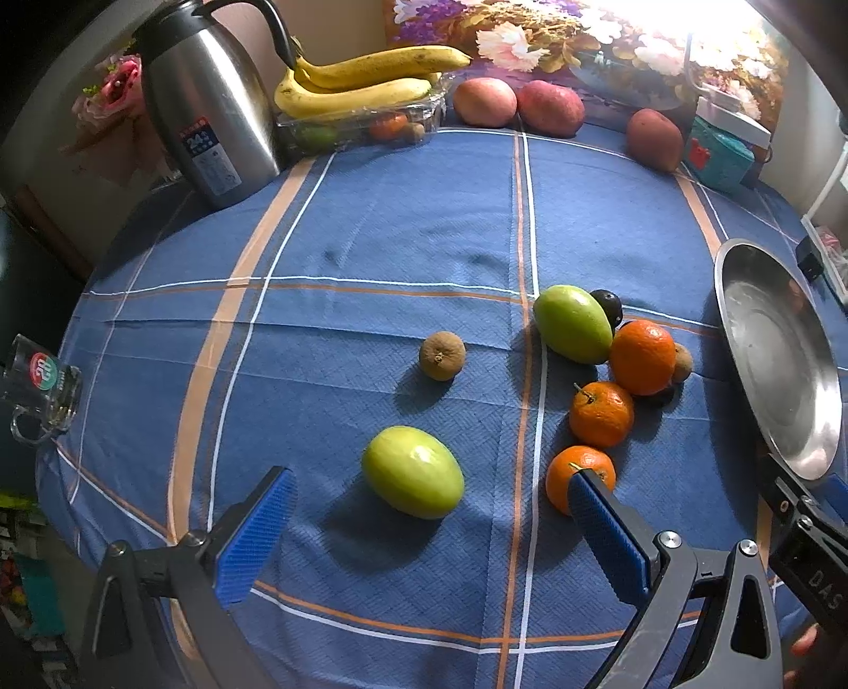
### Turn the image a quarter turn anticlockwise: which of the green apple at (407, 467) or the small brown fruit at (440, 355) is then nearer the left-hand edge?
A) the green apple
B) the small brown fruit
B

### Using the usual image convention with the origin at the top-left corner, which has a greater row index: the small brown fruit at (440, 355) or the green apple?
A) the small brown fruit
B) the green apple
B

